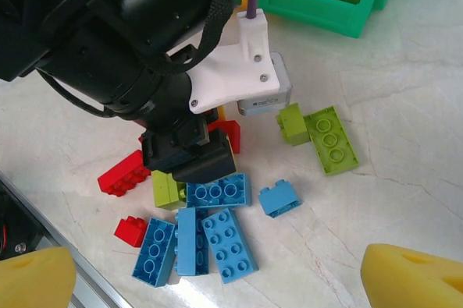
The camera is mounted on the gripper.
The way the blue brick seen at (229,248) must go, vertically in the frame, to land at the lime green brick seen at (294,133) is up.
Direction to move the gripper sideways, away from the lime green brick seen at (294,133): left.
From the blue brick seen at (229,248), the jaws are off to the left as seen in the photo.
